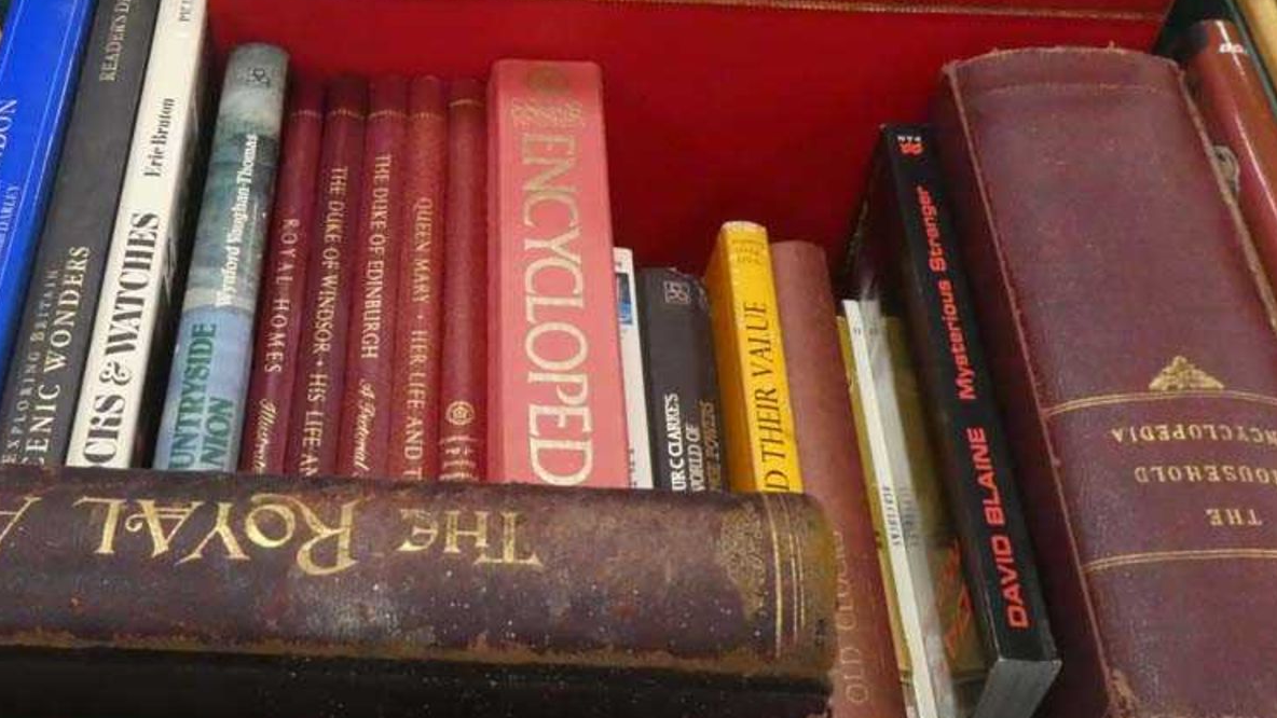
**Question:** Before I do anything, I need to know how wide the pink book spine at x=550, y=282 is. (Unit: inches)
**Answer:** Approx. 1.7 inches

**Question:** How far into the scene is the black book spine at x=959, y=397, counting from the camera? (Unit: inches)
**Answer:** Approx. 26.3 inches

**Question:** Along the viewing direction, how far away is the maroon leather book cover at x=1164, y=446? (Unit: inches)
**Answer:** Approx. 24.1 inches

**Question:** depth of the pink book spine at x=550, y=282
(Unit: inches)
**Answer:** Approx. 27.2 inches

